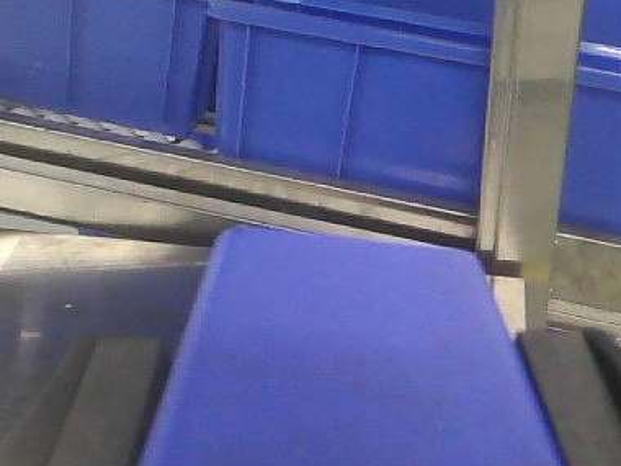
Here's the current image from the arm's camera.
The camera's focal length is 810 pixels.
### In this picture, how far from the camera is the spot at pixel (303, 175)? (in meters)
The camera is 0.752 meters from the spot at pixel (303, 175).

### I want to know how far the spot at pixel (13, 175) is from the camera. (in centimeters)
74.8 centimeters.

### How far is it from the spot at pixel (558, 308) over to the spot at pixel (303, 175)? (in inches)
Roughly 10.6 inches in a straight line.

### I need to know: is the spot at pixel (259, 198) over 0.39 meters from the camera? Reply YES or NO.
YES

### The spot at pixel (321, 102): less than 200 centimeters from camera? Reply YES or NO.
YES

